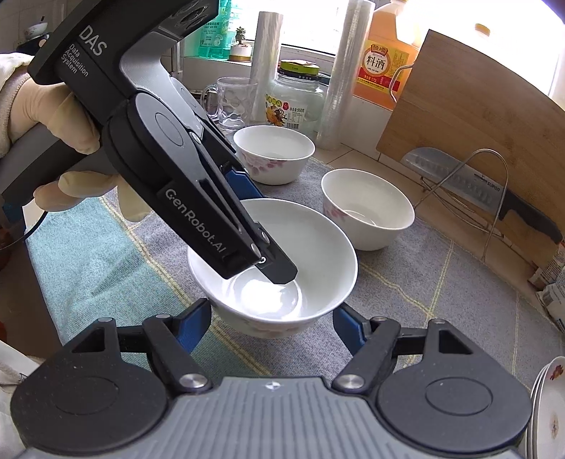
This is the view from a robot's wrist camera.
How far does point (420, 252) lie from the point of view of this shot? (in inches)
about 12.0 in
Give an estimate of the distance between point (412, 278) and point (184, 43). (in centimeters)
about 85.7 cm
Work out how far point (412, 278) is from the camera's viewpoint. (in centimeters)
about 27.2 cm
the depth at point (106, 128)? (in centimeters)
about 7.4 cm
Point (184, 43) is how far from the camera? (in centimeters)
about 63.6 cm
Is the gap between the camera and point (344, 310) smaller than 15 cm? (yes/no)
yes
